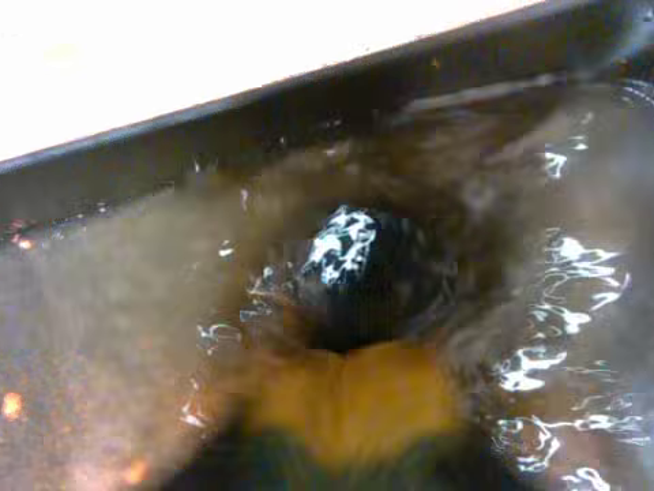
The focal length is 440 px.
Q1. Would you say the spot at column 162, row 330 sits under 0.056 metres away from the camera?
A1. No

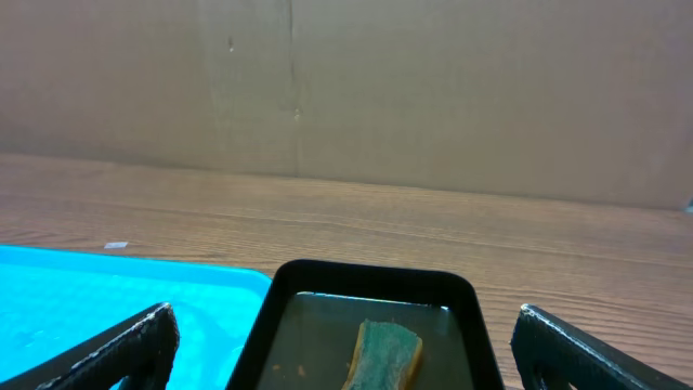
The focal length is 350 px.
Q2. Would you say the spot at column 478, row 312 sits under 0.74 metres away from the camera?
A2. Yes

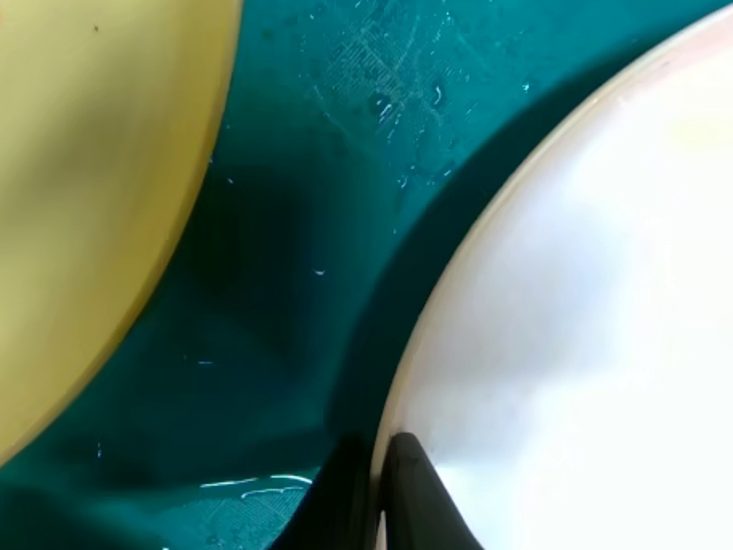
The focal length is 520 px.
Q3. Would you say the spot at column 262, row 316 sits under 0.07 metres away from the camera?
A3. No

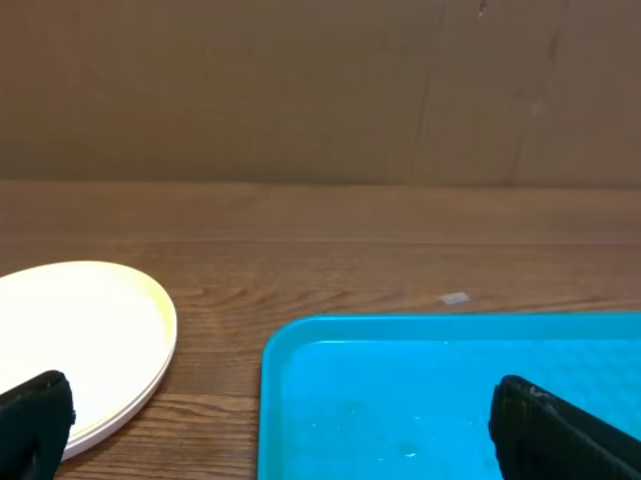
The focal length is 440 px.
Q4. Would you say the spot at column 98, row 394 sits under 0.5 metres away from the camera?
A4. Yes

